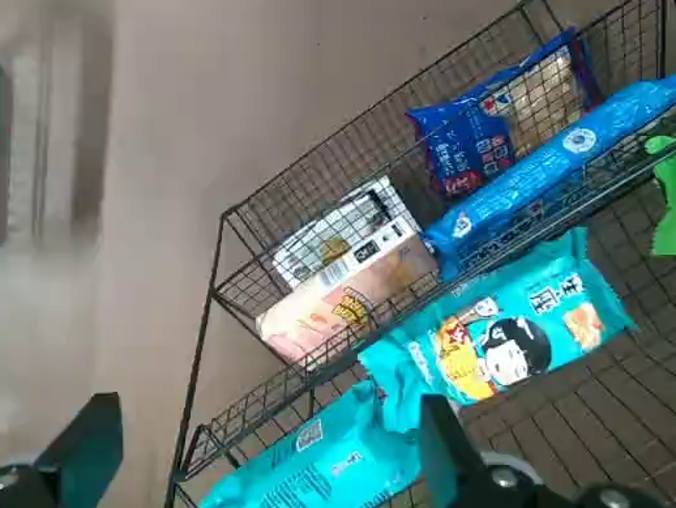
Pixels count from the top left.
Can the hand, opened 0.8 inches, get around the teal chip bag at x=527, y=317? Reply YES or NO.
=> NO
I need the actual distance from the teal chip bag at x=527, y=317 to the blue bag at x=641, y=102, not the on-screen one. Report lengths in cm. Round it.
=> It's about 25 centimeters.
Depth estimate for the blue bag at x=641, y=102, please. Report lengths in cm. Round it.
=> Roughly 37 centimeters from the viewpoint.
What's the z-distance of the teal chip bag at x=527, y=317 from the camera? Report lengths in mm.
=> Somewhere near 225 millimeters.
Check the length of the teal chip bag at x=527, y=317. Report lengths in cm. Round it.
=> About 11 centimeters, I think.
